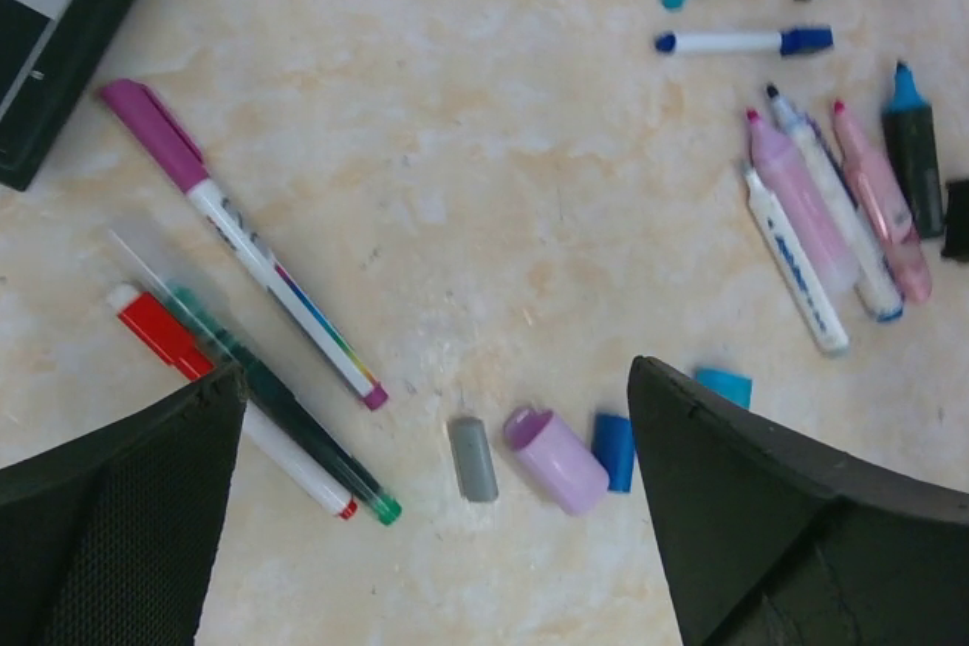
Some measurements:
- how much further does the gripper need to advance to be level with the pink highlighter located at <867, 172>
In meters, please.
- 0.178 meters
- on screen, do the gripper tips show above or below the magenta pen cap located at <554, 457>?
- above
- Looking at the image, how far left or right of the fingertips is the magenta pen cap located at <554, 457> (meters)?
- right: 0.044 meters
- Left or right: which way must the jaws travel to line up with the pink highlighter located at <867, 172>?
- right
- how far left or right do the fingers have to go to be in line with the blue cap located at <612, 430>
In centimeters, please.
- right: 7.1 centimeters
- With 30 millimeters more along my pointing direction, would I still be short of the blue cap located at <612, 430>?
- yes
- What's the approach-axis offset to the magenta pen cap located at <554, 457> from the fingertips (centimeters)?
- 2.9 centimeters
